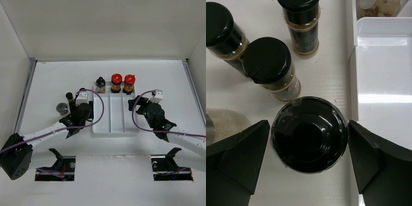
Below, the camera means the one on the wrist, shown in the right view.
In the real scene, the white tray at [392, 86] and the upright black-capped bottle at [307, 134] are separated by 17 centimeters, point to point.
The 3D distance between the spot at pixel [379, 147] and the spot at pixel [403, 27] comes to 21 centimeters.
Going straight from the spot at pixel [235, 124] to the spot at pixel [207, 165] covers 15 centimeters.
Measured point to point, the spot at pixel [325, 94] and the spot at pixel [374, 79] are 7 centimeters apart.
